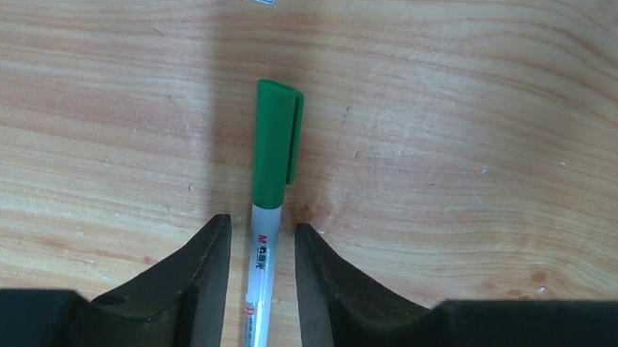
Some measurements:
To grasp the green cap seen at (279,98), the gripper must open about 14mm.
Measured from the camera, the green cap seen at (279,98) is 118mm away.
